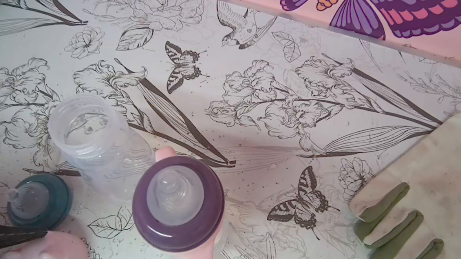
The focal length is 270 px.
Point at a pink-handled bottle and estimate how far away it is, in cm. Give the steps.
Pixel: (179, 206)
Edge pixels: (134, 223), (222, 223)
Span in the image = 222 - 134 = 88 px
Physical span ≈ 6.1 cm
Depth = focal length * physical span / span in the image = 270 * 6.1 / 88 = 18.7 cm
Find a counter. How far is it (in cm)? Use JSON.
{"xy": [270, 120], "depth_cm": 38.7}
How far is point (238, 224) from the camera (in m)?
0.328
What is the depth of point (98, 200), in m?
0.334
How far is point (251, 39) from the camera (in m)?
0.446
